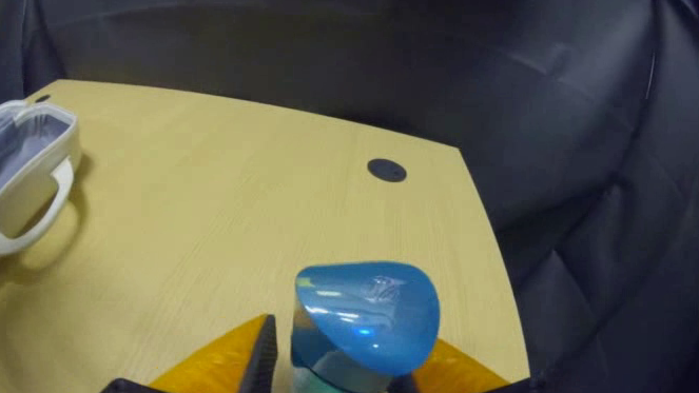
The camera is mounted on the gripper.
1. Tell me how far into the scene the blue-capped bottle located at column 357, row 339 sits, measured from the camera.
Its depth is about 8.5 centimeters.
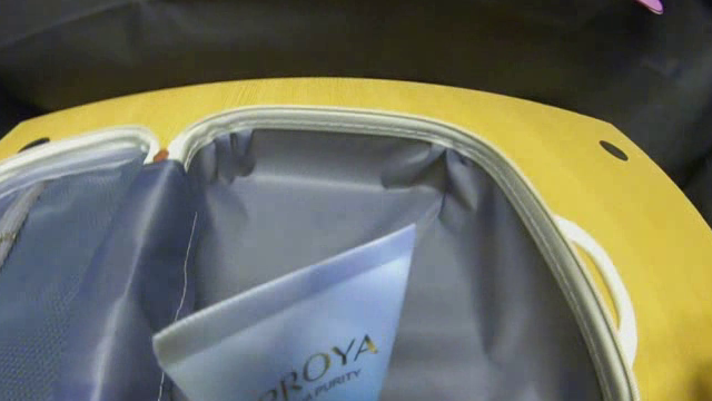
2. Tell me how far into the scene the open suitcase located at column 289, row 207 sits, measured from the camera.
Its depth is about 22.5 centimeters.
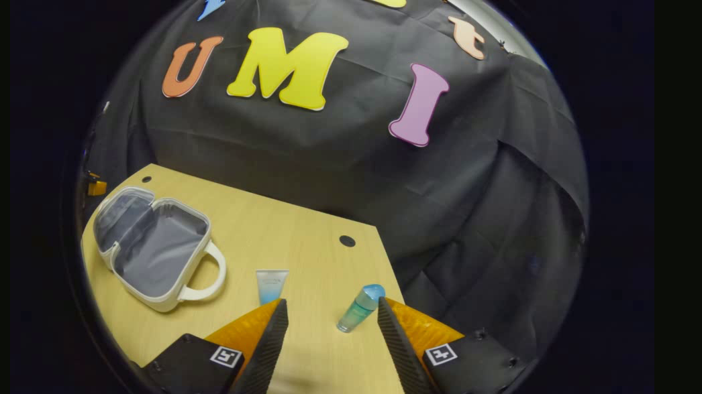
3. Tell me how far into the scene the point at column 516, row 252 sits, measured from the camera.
Its depth is about 74.1 centimeters.
